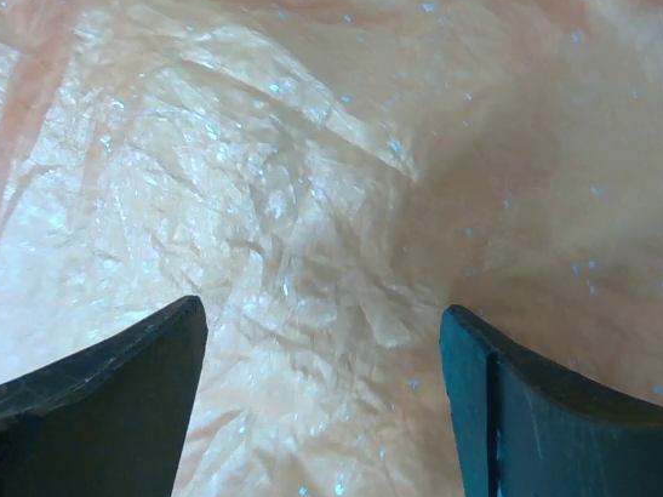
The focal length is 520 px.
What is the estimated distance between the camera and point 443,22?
150mm

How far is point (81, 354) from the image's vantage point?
0.10 m

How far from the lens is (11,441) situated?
6.5 centimetres

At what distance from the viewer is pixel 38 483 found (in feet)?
0.23

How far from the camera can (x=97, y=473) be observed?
0.09 metres

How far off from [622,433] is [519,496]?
37 mm

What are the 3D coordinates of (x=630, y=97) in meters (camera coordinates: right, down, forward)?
(0.079, -0.040, 0.134)

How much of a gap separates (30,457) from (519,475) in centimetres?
7.0

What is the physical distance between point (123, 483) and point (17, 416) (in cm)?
3.7

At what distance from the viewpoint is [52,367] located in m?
0.09

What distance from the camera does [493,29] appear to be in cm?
14.5

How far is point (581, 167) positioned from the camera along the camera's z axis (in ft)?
0.46

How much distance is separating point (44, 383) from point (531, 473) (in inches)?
3.05

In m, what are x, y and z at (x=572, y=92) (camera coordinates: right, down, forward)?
(0.066, -0.043, 0.141)

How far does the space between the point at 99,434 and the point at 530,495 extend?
6.9 centimetres

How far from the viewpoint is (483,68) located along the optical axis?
15.0cm

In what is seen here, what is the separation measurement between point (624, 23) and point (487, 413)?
104mm

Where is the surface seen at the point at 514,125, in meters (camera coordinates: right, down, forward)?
(0.052, -0.035, 0.146)
